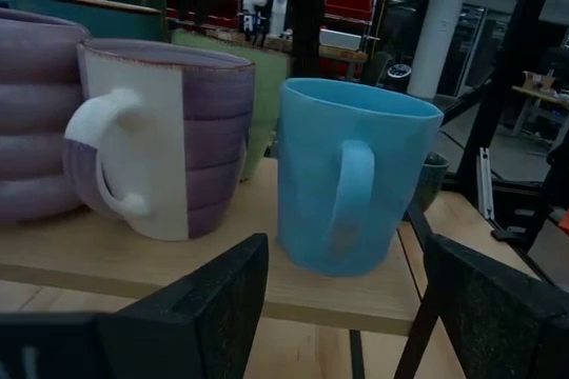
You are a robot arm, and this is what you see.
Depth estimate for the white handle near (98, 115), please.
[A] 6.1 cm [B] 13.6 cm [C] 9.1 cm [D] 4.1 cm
B
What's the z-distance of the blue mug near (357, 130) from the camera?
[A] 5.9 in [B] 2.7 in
A
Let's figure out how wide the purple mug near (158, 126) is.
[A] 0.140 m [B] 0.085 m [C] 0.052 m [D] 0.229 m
B
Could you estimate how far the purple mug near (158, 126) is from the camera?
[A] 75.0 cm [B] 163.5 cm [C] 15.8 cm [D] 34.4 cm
C
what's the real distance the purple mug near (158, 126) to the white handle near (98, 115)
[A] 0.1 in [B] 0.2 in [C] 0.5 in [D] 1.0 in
D
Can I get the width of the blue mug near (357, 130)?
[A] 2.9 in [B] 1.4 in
A
